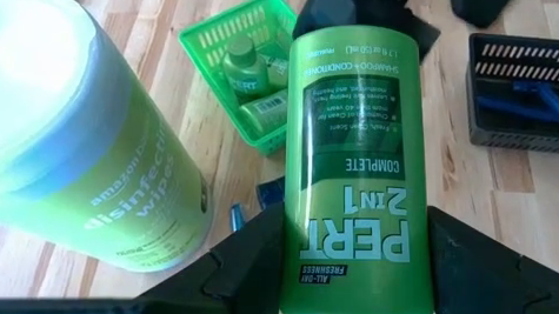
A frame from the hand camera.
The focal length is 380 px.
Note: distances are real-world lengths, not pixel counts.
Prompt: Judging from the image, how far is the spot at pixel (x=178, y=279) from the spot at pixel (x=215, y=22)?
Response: approx. 363 mm

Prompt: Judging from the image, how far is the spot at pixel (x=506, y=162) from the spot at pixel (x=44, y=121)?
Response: approx. 377 mm

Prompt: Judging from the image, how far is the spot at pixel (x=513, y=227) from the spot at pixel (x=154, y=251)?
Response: approx. 311 mm

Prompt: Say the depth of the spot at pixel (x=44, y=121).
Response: approx. 163 mm

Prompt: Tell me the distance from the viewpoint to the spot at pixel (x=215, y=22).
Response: approx. 392 mm

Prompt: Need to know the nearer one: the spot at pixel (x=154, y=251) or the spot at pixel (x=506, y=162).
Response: the spot at pixel (x=154, y=251)

